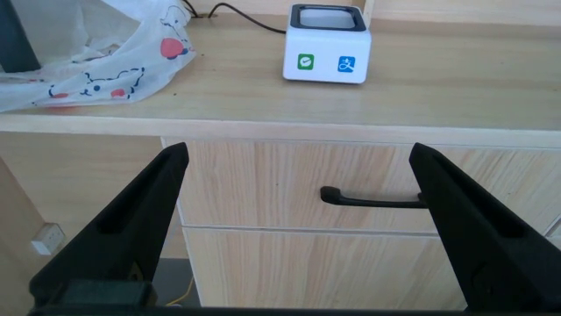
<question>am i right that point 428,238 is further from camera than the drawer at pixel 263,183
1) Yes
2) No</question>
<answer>1) Yes</answer>
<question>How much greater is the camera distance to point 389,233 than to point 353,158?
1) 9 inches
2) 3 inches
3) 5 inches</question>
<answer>2) 3 inches</answer>
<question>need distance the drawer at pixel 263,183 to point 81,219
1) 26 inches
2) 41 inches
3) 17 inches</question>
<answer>2) 41 inches</answer>
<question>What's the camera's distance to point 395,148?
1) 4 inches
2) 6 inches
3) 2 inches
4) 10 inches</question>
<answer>4) 10 inches</answer>
